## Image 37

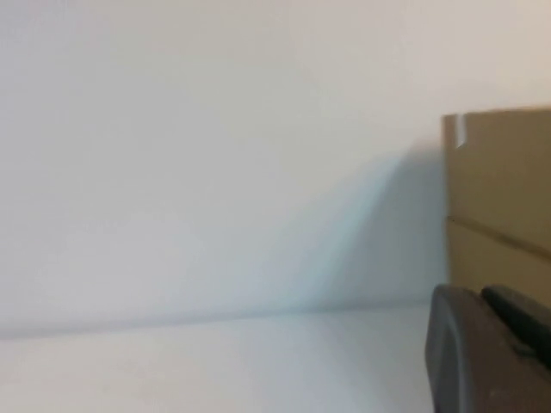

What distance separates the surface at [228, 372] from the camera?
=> It's 51.5 cm away.
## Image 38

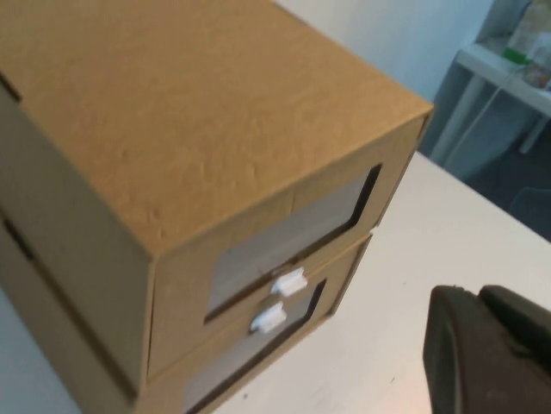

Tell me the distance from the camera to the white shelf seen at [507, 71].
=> 120.4 cm.
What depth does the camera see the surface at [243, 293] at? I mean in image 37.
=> Depth: 61.8 cm.
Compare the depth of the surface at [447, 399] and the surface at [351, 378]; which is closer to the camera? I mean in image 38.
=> The surface at [447, 399] is closest.
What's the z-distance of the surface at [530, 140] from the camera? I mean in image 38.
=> Estimated at 210.4 cm.
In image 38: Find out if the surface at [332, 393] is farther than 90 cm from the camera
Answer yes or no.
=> no
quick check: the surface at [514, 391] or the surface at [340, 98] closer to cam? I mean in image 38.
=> It's the surface at [514, 391].
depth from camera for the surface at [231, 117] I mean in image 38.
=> Approximately 26.0 cm.
